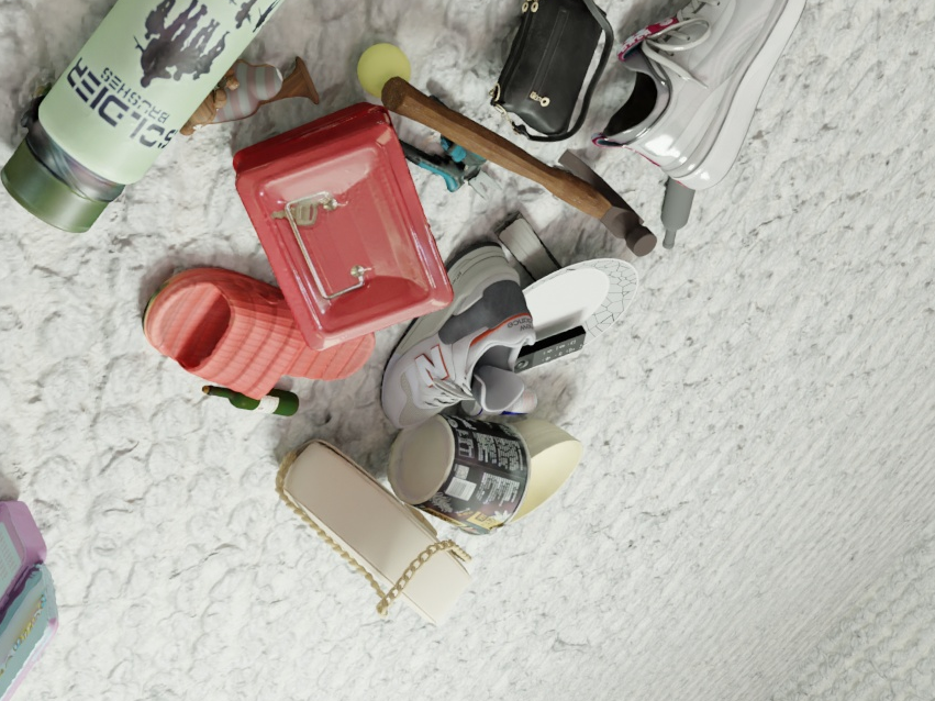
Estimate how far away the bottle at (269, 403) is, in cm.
94.6
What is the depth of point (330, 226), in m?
0.722
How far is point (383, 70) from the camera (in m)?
0.736
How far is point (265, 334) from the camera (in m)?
0.861
